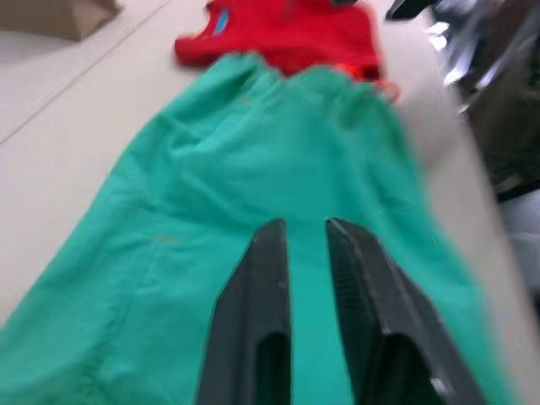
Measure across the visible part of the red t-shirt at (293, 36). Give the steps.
True size ≈ 20.2 cm
Endpoints: (203, 31), (372, 41)
Apparent size = √((372 - 203)² + (41 - 31)²) = 169 px
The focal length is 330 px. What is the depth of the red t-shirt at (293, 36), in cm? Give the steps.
Distance = focal length × true size / apparent size = 330 × 20.2 / 169 = 39.4 cm
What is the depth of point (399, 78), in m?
0.358
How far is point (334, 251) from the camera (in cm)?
8.7
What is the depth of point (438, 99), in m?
0.332
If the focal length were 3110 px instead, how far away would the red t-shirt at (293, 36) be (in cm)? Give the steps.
Distance = focal length × true size / apparent size = 3110 × 20.2 / 169 = 371.7 cm
